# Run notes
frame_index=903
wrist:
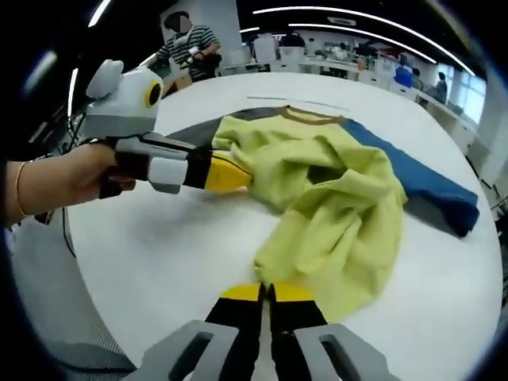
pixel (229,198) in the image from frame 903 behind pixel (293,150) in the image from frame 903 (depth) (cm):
2.3
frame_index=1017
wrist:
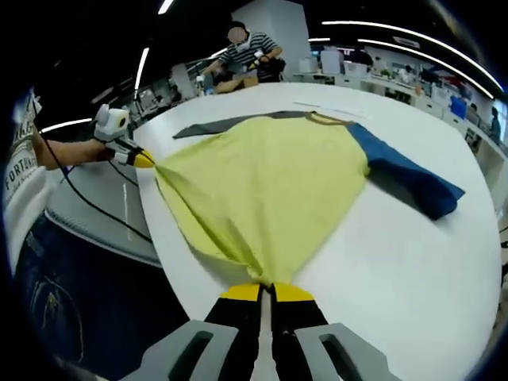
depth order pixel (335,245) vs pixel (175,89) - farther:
pixel (175,89)
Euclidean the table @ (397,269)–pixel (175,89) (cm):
585.8
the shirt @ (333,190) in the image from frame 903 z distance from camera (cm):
11.9
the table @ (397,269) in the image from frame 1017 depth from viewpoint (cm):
10.9
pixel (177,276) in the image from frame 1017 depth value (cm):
15.6
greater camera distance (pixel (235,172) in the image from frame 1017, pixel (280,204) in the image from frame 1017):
pixel (235,172) in the image from frame 1017
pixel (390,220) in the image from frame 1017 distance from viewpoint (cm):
14.3
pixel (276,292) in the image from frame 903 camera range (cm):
8.8
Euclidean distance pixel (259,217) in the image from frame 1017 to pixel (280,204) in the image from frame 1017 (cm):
2.8
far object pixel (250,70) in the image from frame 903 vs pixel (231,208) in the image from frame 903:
pixel (250,70) in the image from frame 903
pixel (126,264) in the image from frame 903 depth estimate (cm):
13.3
